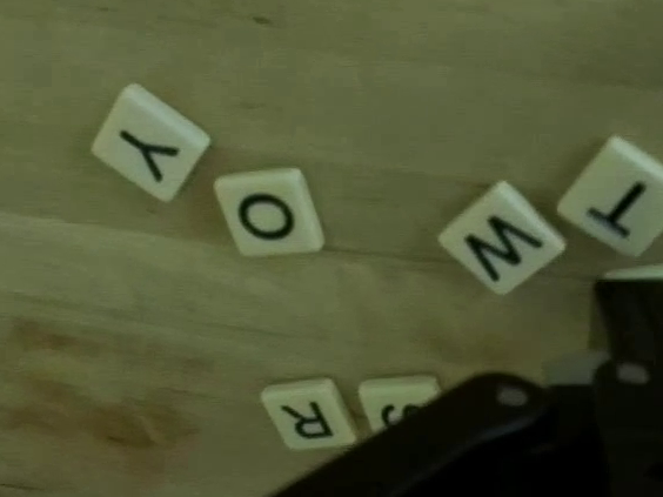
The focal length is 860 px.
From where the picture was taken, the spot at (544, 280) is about 0.173 m away.
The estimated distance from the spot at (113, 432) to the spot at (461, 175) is 0.127 m.
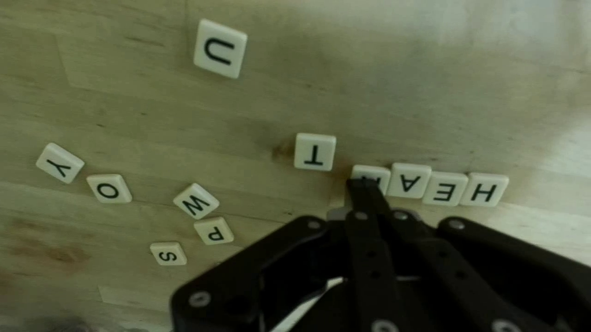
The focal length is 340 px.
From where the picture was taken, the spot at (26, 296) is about 0.271 m away.
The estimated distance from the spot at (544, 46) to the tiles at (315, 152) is 0.100 m.
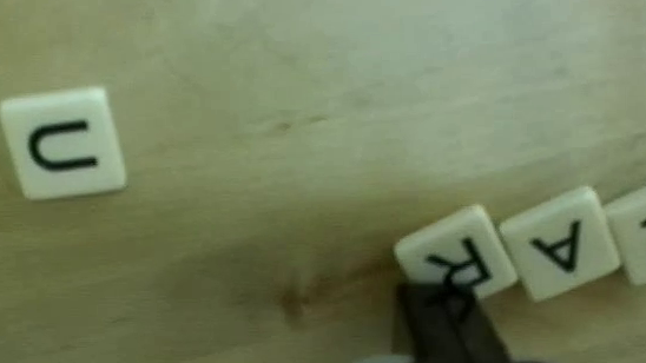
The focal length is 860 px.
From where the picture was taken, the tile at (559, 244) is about 0.168 m away.
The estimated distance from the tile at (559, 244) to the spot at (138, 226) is 0.080 m.
